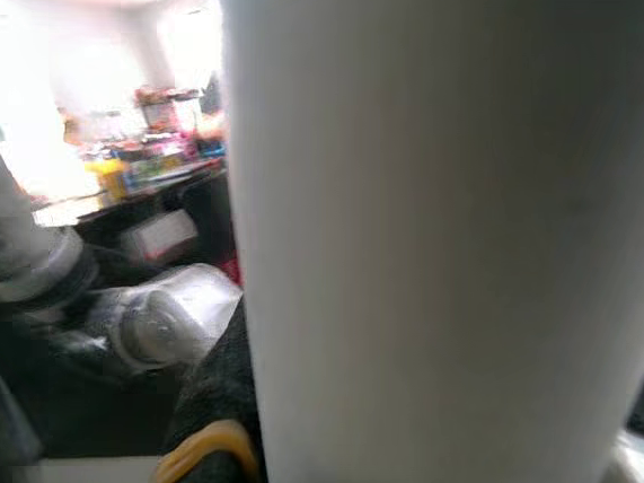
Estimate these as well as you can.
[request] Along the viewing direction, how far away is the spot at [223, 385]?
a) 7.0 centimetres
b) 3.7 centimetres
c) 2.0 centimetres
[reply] a
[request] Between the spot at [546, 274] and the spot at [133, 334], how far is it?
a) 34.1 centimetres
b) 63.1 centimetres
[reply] a
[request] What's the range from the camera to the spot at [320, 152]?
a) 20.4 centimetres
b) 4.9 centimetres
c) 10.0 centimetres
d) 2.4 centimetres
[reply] b
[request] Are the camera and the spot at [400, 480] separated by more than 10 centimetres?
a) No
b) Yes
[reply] a
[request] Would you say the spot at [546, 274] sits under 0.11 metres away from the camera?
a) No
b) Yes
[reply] b
